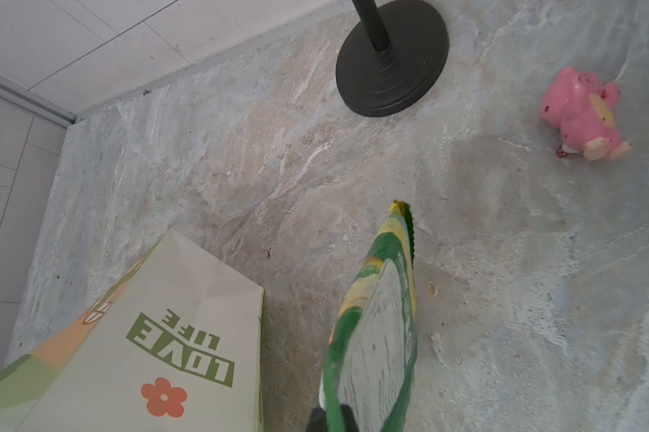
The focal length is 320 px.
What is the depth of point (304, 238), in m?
0.335
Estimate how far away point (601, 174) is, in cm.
22.6
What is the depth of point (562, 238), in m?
0.228
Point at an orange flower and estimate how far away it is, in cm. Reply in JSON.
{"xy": [163, 397], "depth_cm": 18.5}
